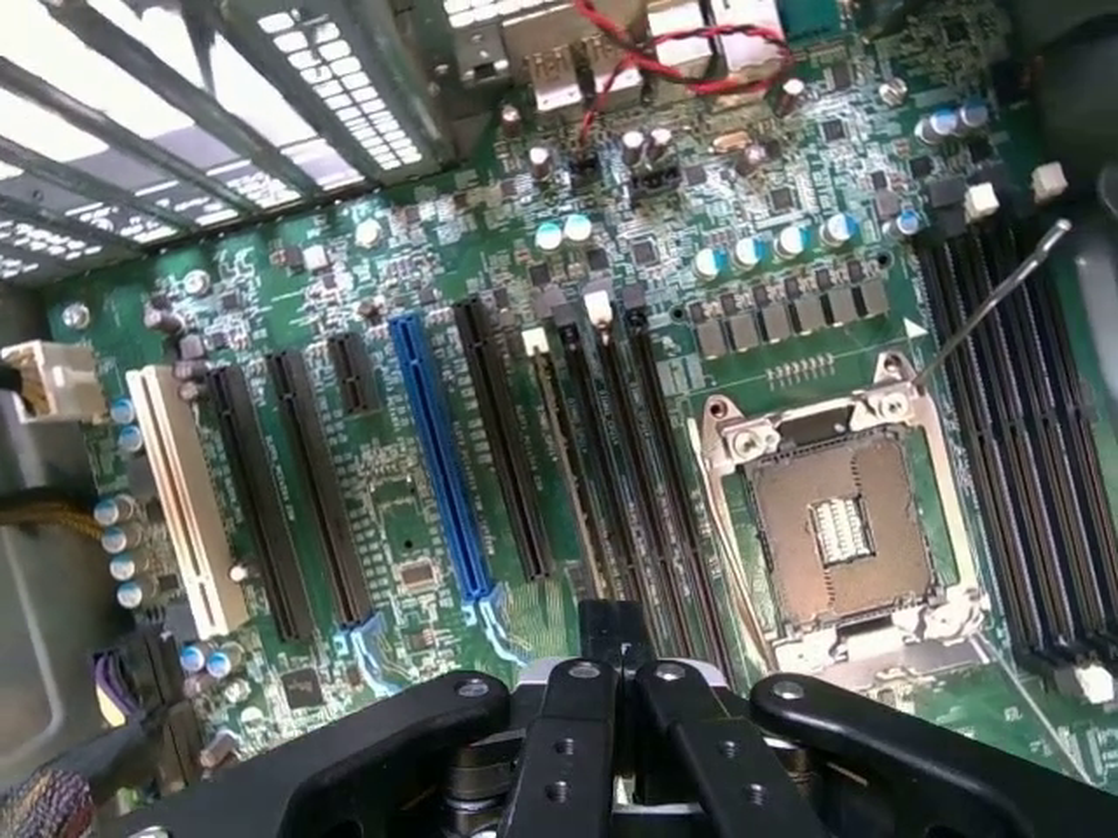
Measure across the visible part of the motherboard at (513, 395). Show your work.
True size ≈ 31.8 cm
Endpoints: (105, 395), (1097, 395)
Size in pixels = 1097 - 105 = 992 px
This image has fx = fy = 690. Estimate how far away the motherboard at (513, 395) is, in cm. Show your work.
Distance = focal length · true size / size in pixels = 690 · 31.8 / 992 = 22.1 cm
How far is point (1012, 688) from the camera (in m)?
0.217
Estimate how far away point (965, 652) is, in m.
0.211
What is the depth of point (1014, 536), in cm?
21.6
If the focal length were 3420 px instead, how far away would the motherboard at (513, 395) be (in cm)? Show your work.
Distance = focal length · true size / size in pixels = 3420 · 31.8 / 992 = 109.6 cm
